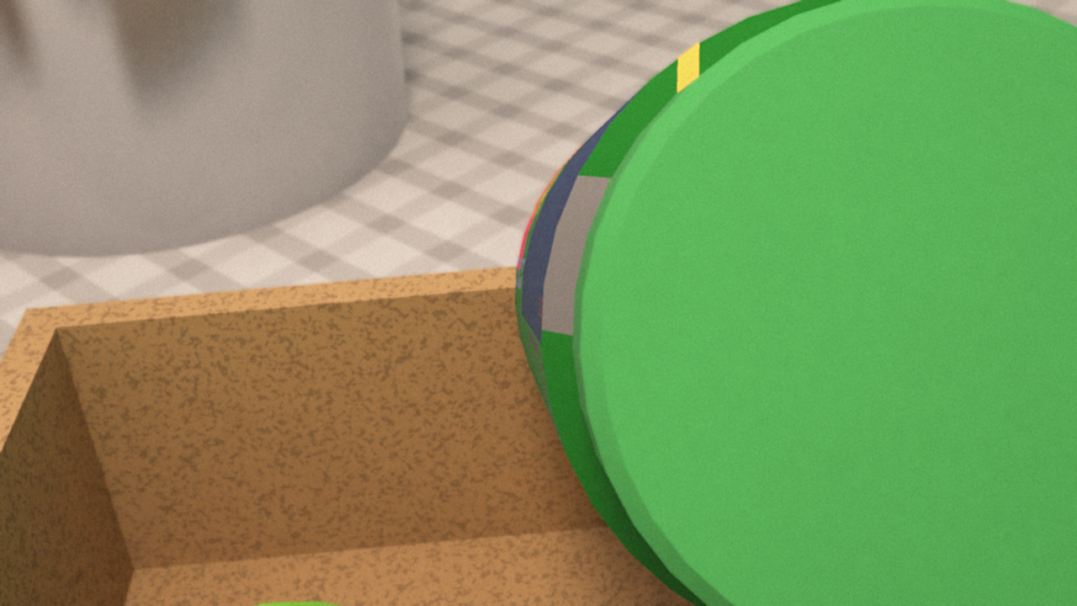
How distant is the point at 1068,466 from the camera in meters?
0.14

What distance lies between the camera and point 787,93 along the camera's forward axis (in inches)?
5.24

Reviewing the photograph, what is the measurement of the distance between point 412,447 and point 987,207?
0.19 meters

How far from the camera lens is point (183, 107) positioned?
0.43 metres

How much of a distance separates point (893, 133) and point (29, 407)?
19.1 cm

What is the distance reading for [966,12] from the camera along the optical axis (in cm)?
13.4

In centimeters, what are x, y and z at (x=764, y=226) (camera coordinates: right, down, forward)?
(2.3, -0.8, 13.4)

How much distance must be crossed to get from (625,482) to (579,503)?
183 millimetres

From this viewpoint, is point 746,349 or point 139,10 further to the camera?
point 139,10

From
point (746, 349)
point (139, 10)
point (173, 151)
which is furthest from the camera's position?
point (173, 151)

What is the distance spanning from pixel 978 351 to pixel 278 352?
0.598 ft

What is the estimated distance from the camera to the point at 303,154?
0.46 m

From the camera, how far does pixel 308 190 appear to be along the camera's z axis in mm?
470

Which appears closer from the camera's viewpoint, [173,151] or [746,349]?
[746,349]

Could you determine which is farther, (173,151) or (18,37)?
(173,151)

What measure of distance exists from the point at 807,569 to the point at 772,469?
0.01m

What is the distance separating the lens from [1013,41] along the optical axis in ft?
0.44

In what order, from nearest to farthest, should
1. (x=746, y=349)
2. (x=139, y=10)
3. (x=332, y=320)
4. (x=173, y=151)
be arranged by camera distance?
1. (x=746, y=349)
2. (x=332, y=320)
3. (x=139, y=10)
4. (x=173, y=151)

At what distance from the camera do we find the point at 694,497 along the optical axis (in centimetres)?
13.5

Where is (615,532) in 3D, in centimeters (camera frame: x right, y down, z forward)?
(0.9, 2.7, 15.4)

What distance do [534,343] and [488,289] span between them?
0.342 feet

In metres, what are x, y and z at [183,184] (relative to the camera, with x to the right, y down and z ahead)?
(-0.121, -0.040, 0.443)

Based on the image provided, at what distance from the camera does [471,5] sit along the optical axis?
64.1 cm
